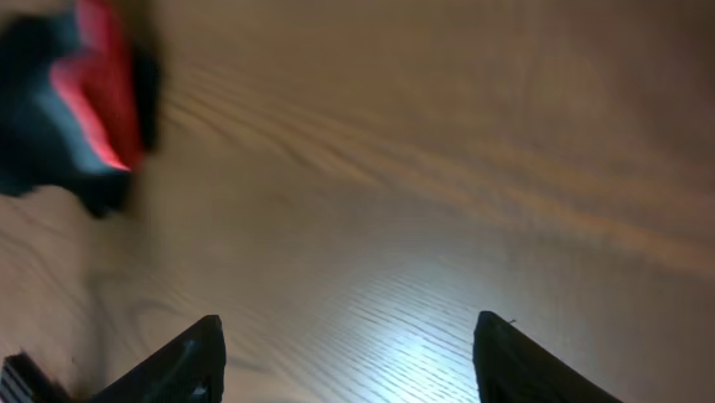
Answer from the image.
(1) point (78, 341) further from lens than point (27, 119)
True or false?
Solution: True.
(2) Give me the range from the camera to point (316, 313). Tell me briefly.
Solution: About 326 mm.
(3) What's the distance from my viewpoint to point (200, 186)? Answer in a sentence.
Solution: The camera is 402 mm from point (200, 186).
